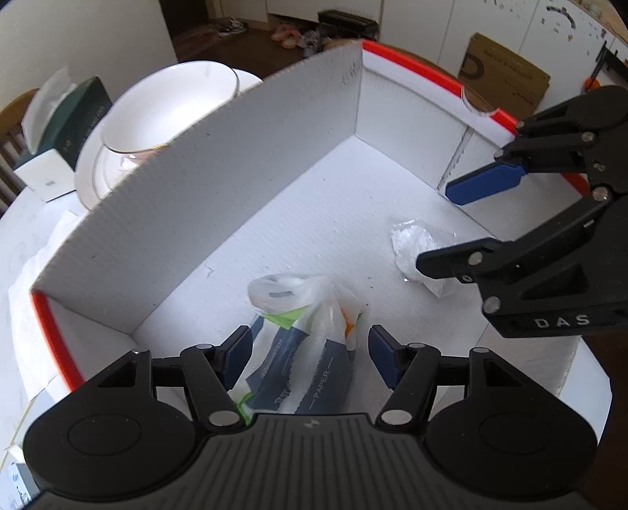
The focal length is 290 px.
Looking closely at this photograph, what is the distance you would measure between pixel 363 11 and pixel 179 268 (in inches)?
75.27

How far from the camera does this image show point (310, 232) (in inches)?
8.93

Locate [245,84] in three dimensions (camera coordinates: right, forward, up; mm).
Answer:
(-64, 241, 171)

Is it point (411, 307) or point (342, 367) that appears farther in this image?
point (411, 307)

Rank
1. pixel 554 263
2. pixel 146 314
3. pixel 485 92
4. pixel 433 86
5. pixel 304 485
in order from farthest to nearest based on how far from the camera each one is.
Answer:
pixel 485 92
pixel 146 314
pixel 433 86
pixel 554 263
pixel 304 485

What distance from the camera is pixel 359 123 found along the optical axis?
252mm

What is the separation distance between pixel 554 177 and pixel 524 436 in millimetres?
177

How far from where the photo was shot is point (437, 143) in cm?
20.5

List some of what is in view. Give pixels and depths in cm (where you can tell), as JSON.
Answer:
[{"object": "small white bag", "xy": [412, 247]}, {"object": "bagged packet", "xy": [314, 377], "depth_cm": 13.5}, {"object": "white box", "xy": [220, 188], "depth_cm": 18.2}]

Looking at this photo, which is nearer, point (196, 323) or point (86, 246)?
point (86, 246)

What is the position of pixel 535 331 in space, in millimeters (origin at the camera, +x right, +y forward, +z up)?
(78, 78, -24)

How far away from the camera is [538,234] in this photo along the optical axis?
0.270 feet

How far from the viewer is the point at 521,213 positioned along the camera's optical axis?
183 millimetres

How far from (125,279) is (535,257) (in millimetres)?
211

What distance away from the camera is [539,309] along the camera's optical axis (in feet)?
0.233

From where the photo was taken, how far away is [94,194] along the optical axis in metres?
0.199

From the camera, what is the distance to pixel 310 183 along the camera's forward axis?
245 mm

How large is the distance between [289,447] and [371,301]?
0.161 m
